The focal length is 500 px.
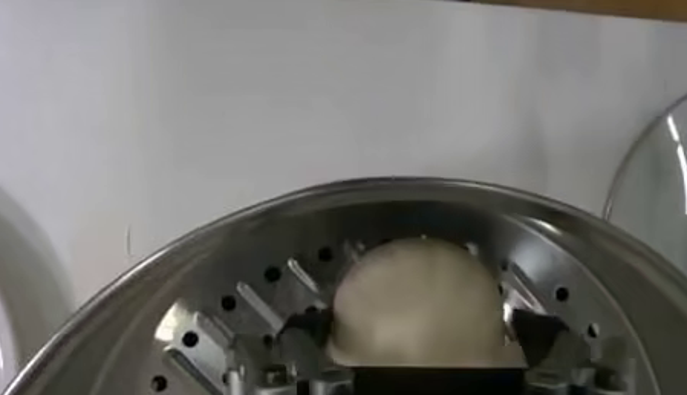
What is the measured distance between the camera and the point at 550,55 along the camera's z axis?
380mm

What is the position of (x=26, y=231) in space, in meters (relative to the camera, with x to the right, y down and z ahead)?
(-0.216, 0.024, 0.370)

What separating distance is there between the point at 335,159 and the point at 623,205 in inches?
9.04

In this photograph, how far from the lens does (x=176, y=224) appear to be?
37.2 centimetres

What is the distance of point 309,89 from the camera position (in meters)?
0.375

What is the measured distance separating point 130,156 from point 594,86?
1.162ft

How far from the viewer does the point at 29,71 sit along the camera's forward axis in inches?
14.54

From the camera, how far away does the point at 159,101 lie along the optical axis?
37.1 centimetres

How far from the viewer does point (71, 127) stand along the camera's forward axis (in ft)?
1.214

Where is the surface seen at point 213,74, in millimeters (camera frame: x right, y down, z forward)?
(-92, -88, 373)

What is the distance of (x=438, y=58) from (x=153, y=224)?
241 millimetres

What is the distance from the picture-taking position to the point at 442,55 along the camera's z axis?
1.238 feet

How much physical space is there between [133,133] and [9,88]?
0.086 meters

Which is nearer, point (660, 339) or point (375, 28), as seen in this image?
point (660, 339)

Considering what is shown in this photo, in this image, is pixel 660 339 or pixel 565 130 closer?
pixel 660 339

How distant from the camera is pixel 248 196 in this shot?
1.225ft
